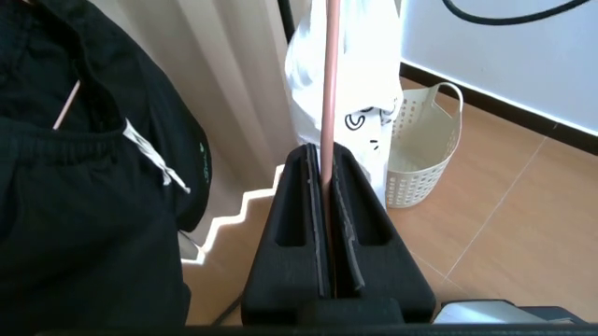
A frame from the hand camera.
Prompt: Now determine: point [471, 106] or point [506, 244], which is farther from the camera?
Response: Point [471, 106].

